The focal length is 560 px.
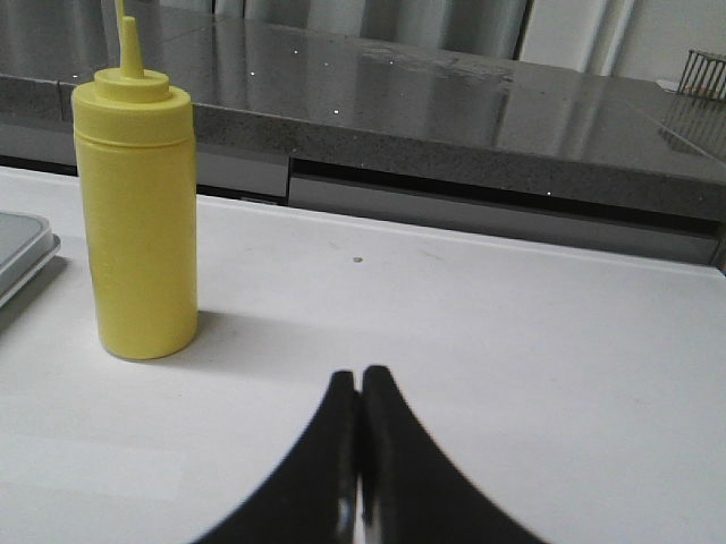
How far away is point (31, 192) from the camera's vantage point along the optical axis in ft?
1.767

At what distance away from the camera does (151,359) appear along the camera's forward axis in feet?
1.175

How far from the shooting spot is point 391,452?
8.1 cm

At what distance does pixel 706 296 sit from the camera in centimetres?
53.6

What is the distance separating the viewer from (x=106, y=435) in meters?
0.303

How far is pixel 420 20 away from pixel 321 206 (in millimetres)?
656

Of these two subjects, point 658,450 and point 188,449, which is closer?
point 188,449

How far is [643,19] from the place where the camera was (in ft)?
3.414

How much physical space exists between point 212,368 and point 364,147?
277 millimetres

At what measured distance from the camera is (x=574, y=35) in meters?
1.045

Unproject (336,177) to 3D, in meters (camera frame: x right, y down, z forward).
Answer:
(-0.025, -0.086, 0.588)

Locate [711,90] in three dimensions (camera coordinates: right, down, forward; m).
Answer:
(0.621, -0.298, 0.993)

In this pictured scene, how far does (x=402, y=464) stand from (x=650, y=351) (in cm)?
42.8

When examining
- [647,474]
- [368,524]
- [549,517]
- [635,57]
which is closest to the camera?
[368,524]

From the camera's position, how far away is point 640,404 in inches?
15.18

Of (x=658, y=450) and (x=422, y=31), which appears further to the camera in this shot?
(x=422, y=31)

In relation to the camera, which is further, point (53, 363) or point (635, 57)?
point (635, 57)

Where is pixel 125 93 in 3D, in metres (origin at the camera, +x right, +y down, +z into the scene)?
(-0.119, -0.084, 0.286)

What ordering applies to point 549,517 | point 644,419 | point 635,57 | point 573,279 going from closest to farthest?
point 549,517 → point 644,419 → point 573,279 → point 635,57

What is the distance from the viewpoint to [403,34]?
3.635ft

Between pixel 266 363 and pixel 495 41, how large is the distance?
922 mm

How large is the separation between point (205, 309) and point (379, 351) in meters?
0.132

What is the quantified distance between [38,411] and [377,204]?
37.0cm
